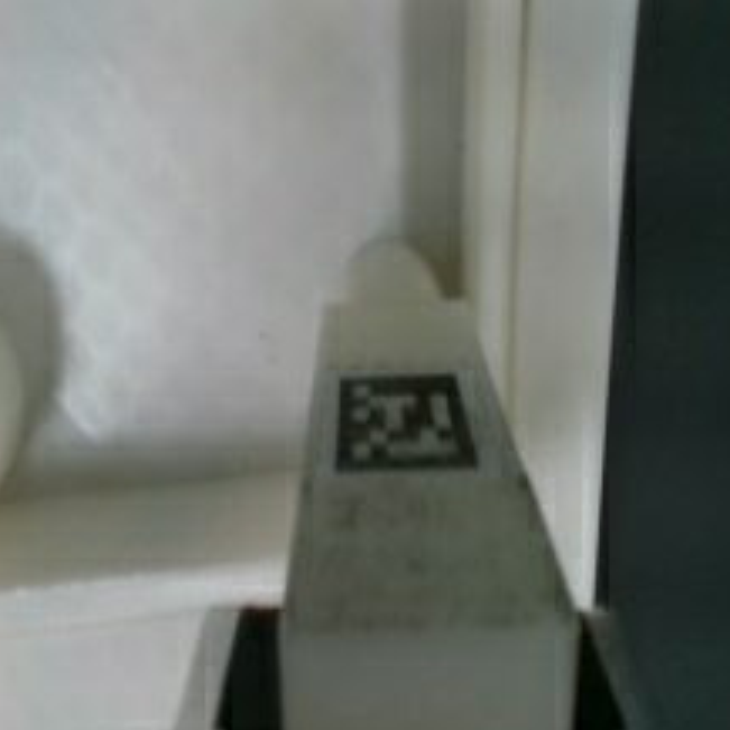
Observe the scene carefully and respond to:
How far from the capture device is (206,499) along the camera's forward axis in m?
0.143

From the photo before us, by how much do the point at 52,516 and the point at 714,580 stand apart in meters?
0.191

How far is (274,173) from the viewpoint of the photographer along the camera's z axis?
13.4 centimetres

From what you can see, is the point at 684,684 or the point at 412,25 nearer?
the point at 412,25

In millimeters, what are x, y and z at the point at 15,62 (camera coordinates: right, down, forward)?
(-83, -41, 128)

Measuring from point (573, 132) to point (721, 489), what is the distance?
0.299 feet

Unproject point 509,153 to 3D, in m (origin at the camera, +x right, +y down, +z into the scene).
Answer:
(0.029, -0.024, 0.108)

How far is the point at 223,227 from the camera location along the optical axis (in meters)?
0.136

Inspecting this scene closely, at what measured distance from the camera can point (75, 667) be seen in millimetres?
131

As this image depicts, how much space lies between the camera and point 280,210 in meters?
0.136

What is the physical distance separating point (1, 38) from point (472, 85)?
111 mm

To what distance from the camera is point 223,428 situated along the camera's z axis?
0.482 ft

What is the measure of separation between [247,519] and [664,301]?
0.115 meters

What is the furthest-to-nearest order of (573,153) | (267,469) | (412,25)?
(267,469)
(412,25)
(573,153)

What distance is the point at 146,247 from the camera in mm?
137

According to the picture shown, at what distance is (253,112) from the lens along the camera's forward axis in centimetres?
13.1

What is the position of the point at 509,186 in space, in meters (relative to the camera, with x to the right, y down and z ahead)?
(0.030, -0.021, 0.109)

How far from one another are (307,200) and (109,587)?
71 millimetres

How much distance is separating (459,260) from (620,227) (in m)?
0.042

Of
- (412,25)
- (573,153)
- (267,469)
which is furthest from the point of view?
(267,469)

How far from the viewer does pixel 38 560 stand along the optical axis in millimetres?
133

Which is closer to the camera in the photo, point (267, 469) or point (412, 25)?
point (412, 25)

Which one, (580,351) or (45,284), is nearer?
(580,351)
